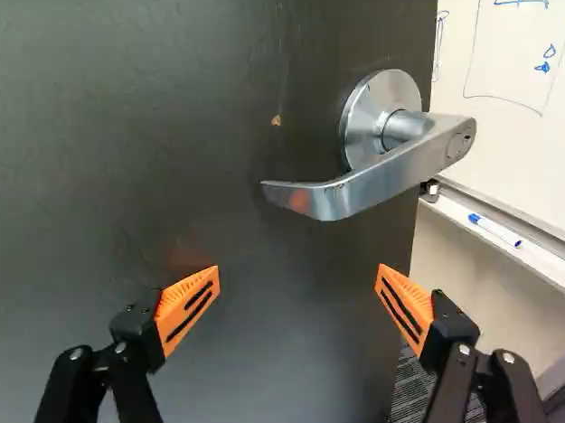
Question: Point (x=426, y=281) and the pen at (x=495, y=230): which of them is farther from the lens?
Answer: Point (x=426, y=281).

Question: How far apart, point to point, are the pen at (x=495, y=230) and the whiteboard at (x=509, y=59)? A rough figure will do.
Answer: 14 inches.

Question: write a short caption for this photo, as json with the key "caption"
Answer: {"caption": "a gripper with orange fingertips in front of a dark door with a silver lever handle"}

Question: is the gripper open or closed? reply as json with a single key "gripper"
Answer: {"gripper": "open"}

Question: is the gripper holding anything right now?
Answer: no, nothing's in it

